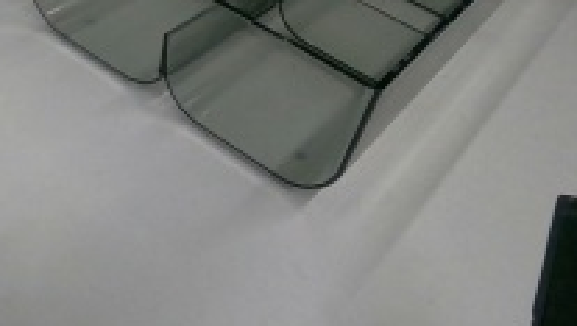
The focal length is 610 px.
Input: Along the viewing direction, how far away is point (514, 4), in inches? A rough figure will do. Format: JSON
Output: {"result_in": 11}
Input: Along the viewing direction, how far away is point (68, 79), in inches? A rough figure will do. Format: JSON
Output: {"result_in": 7}
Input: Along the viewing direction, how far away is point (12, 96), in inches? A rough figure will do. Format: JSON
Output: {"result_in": 7}
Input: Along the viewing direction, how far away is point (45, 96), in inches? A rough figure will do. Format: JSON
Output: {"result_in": 7}
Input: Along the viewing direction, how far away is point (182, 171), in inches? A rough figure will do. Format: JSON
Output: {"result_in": 7}
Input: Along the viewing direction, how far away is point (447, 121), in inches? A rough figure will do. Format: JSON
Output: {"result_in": 9}
